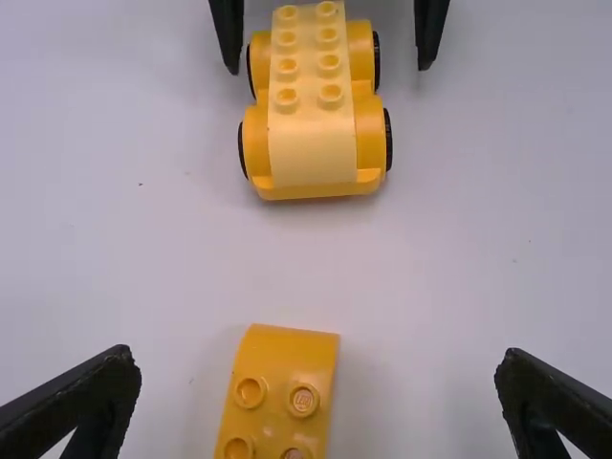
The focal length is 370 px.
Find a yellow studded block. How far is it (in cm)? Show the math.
Pixel: (277, 411)
Opposite edges: (228, 390), (331, 403)
Size in pixels = sqrt((331 - 228)^2 + (403 - 390)^2) = 104 px
Physical size: about 3.1 cm
Distance from the camera = focal length * physical size / size in pixels = 370 * 3.1 / 104 = 11.0 cm
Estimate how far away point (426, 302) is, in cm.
14.1
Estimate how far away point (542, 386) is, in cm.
7.7
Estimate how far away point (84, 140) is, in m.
0.19
